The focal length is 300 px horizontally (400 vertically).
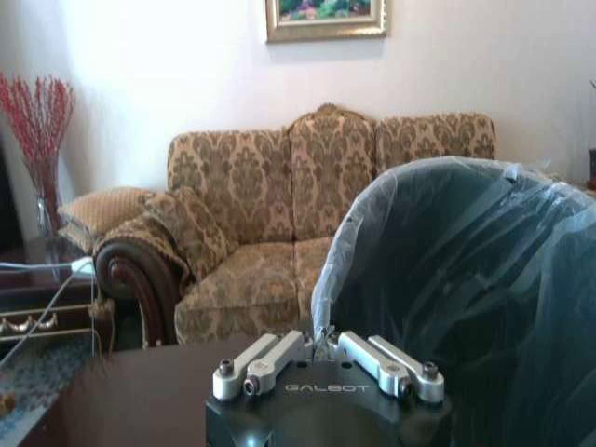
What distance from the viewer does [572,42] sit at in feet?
7.00

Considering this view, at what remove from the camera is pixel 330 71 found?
2.10 meters

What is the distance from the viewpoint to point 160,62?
2.03 m

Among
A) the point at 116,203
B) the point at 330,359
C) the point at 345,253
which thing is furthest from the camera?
the point at 116,203

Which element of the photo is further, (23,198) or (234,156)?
(23,198)

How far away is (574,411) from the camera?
247 mm

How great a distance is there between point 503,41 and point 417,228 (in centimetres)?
247.1

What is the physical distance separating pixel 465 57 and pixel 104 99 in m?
2.50

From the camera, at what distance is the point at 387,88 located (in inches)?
84.00

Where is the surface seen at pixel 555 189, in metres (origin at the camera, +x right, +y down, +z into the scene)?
(0.200, -0.020, 0.235)

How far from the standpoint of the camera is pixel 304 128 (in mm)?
1910

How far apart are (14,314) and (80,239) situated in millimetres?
390

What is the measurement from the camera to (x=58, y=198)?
6.554 feet

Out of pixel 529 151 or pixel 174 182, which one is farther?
pixel 529 151

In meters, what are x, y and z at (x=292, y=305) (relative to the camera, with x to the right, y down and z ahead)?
(-0.034, 0.266, 1.321)

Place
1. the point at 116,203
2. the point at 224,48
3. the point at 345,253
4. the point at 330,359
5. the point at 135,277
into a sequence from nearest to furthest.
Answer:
the point at 330,359, the point at 345,253, the point at 135,277, the point at 116,203, the point at 224,48

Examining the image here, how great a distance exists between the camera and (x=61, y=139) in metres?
1.98

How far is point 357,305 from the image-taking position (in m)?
0.25

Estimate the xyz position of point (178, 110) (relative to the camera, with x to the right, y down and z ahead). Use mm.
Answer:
(-841, -589, 2082)

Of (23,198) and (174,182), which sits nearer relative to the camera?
(174,182)

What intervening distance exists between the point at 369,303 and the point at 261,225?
5.328 feet

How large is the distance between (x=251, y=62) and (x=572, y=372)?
2111mm

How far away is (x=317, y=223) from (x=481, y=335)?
62.89 inches
